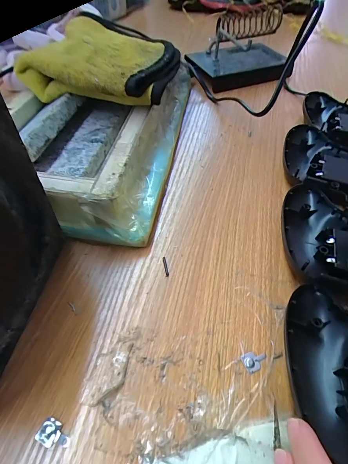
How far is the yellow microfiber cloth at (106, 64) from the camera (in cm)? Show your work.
Endpoints: (16, 59), (180, 66)
True size ~ 17.1 cm
Size in pixels = sqrt((180 - 16)**2 + (66 - 59)**2) = 164 px
Focal length ~ 270 px
Distance from the camera = focal length * true size / size in pixels = 270 * 17.1 / 164 = 28.2 cm
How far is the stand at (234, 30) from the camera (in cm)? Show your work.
Endpoints: (184, 58), (286, 58)
True size ~ 14.3 cm
Size in pixels = 286 - 184 = 102 px
Distance from the camera = focal length * true size / size in pixels = 270 * 14.3 / 102 = 37.9 cm
